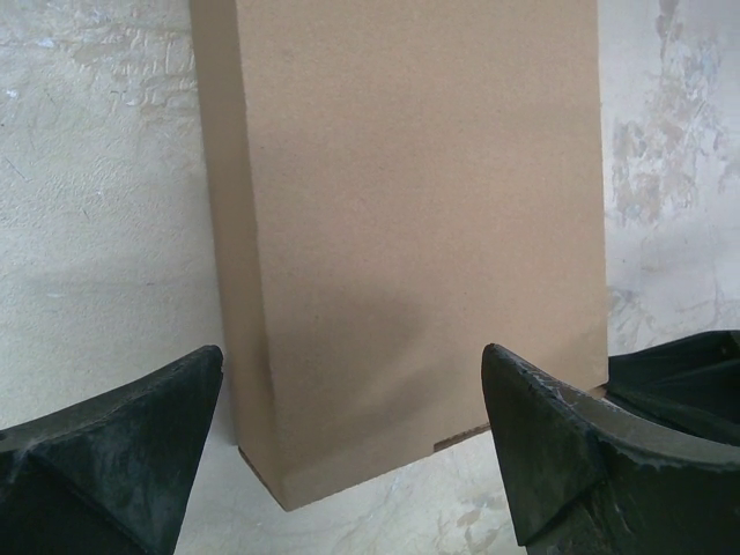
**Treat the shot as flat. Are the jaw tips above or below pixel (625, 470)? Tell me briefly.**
In the shot, the jaw tips are above pixel (625, 470).

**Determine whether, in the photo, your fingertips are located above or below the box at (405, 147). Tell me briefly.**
In the photo, the fingertips are below the box at (405, 147).

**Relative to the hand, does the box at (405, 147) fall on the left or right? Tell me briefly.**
In the photo, the box at (405, 147) is found to the right of the gripper.

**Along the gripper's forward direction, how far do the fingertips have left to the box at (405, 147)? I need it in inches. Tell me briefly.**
To be level with the box at (405, 147), the gripper must still advance 2.7 in.

